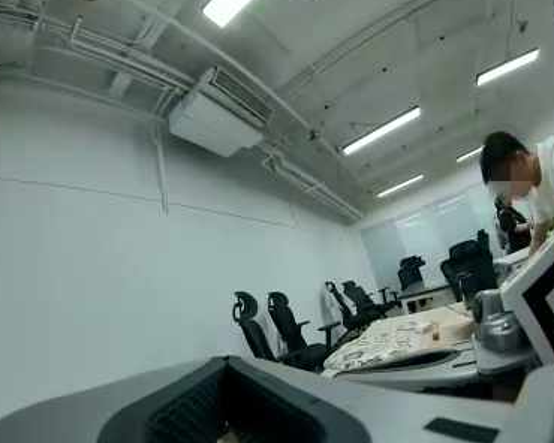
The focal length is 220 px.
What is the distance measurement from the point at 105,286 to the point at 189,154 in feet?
5.36

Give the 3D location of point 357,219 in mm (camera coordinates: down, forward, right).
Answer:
(-85, 6405, 2227)

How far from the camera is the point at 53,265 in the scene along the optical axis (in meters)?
0.89

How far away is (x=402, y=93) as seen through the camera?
3.47m

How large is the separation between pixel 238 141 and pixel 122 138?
46.56 inches

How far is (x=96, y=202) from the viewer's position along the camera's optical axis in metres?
1.26

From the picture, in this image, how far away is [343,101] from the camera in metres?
3.34

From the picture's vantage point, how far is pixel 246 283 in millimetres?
2230

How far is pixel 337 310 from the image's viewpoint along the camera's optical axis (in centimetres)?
360.2

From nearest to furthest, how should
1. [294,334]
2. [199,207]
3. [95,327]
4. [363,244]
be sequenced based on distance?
[95,327]
[294,334]
[199,207]
[363,244]

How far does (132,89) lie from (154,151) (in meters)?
0.72

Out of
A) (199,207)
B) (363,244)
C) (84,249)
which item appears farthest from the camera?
(363,244)

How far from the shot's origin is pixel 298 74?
2419 millimetres

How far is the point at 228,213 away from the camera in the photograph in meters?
2.44

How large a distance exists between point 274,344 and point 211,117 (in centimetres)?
234.5

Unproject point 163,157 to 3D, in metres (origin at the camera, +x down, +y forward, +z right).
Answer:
(-0.639, 1.965, -1.046)

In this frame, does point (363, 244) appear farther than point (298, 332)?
Yes

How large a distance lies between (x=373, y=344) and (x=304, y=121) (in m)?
2.34

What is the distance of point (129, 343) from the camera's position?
1.08 meters

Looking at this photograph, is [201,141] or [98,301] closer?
[98,301]

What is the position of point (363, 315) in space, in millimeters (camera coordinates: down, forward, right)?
(1368, 3273, 1347)

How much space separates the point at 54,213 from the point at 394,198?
268.65 inches

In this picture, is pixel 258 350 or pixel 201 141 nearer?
pixel 258 350
